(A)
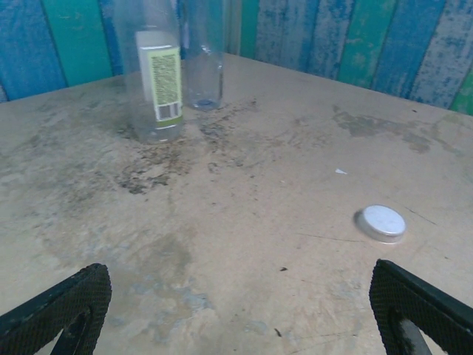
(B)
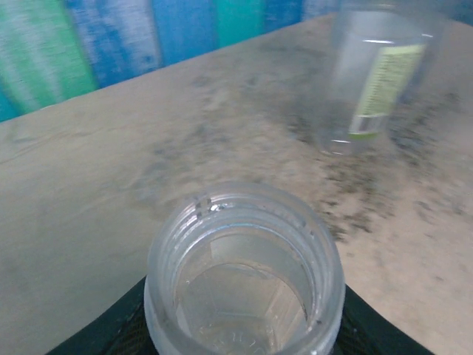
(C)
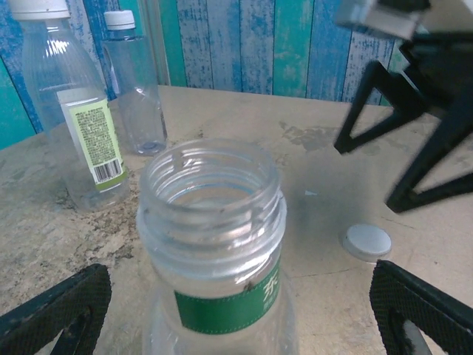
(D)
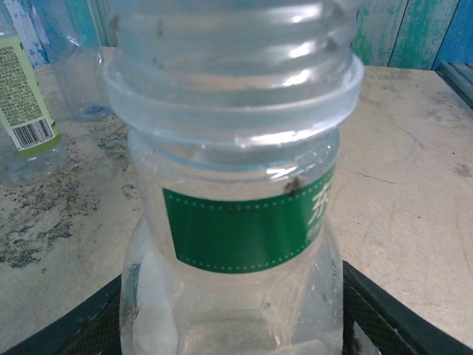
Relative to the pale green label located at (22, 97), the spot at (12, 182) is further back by 4 centimetres.
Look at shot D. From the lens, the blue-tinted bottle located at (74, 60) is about 31 centimetres away.
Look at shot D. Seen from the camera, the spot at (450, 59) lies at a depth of 55 centimetres.
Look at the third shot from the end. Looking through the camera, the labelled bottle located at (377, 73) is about 22 centimetres away.
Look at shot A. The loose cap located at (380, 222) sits 26 centimetres from the camera.
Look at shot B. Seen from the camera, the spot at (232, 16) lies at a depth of 44 centimetres.
